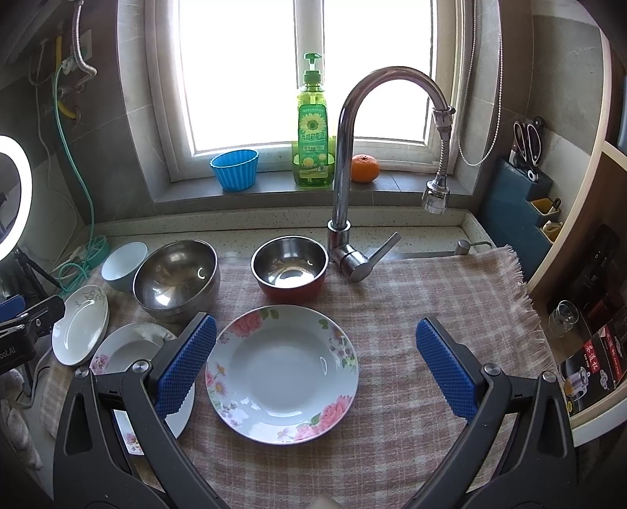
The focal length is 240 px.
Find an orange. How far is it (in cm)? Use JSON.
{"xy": [364, 168], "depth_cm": 49.1}
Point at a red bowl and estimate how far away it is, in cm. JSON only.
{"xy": [290, 268], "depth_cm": 38.2}
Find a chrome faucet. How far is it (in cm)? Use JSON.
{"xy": [345, 168], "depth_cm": 30.6}
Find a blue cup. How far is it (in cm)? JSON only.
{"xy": [234, 170], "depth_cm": 46.4}
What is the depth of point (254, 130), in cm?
54.7
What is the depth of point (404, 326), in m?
0.32
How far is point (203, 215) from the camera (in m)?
0.52
